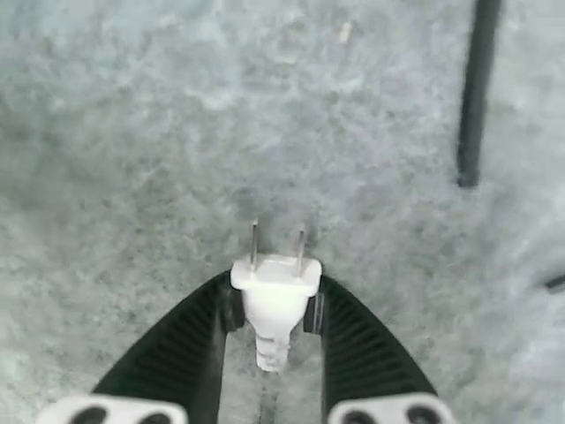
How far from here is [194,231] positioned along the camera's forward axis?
0.117m

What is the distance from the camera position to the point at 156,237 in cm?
11.8

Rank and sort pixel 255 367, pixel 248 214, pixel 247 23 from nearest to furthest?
pixel 247 23 < pixel 248 214 < pixel 255 367

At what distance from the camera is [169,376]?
0.269 feet

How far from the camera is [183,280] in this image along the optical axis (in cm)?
12.3

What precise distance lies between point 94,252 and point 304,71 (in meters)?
0.083

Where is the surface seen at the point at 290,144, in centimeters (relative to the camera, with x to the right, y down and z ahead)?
(0.0, -1.8, 10.5)

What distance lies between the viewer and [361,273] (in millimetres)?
118

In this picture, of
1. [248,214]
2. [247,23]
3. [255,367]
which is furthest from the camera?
[255,367]

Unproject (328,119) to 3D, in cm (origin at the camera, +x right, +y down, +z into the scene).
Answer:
(1.0, -2.4, 10.2)

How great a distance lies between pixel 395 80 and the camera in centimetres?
9.7

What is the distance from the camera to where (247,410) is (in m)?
0.145

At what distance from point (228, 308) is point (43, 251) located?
0.062 metres

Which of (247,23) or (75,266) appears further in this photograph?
(75,266)

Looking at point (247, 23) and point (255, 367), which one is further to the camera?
point (255, 367)

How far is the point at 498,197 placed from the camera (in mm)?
107

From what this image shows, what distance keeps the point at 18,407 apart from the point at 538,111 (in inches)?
8.04

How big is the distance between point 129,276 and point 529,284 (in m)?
0.120

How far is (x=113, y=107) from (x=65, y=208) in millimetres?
35

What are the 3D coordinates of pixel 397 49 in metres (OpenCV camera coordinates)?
(0.025, -0.038, 0.094)

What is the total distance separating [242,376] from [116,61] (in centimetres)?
10.5

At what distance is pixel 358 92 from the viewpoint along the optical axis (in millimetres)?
98
